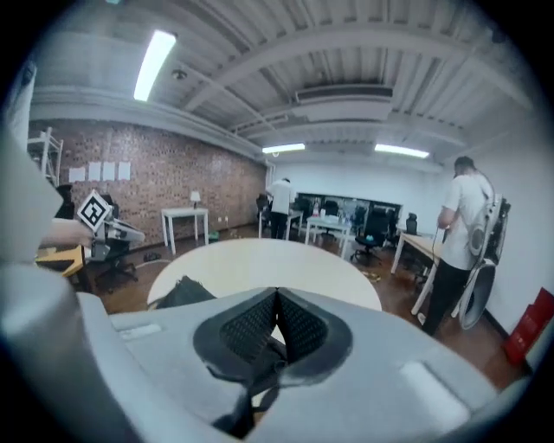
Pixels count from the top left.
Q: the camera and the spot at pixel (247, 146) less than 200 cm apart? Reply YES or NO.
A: NO
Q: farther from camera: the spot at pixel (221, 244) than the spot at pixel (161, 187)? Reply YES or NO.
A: NO
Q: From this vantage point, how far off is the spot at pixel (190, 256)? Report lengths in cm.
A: approx. 67 cm
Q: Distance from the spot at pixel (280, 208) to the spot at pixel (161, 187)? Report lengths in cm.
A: approx. 255 cm
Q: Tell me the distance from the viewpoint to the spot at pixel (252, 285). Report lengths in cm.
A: approx. 55 cm
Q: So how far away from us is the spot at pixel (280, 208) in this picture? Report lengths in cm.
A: approx. 268 cm
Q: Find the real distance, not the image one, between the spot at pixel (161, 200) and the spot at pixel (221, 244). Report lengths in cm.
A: approx. 244 cm
